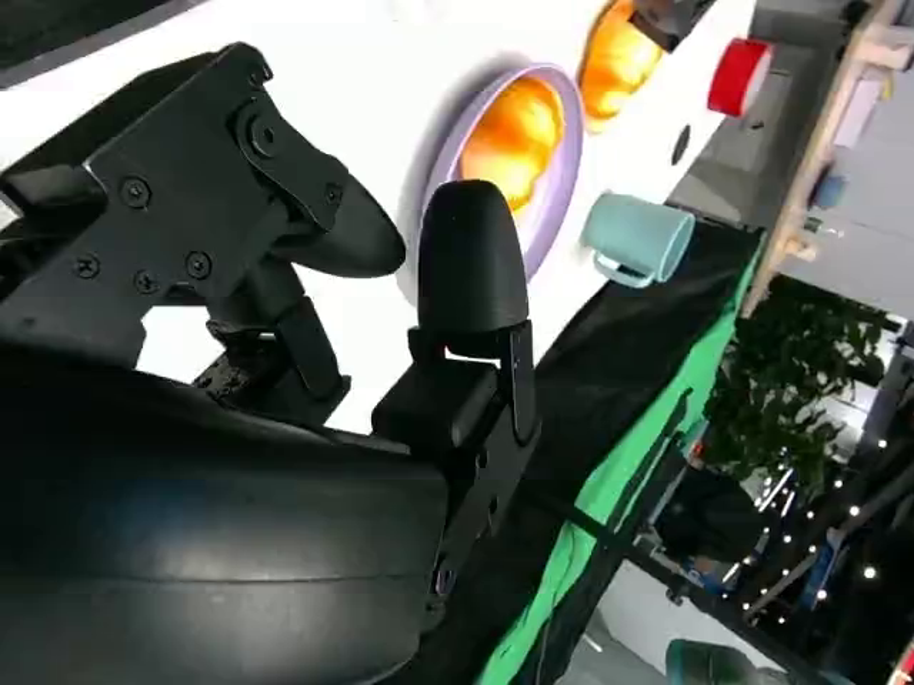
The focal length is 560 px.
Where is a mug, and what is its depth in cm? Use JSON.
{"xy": [639, 234], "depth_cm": 58.1}
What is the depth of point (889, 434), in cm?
420.7
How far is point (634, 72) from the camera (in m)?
0.46
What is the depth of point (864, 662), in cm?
414.1
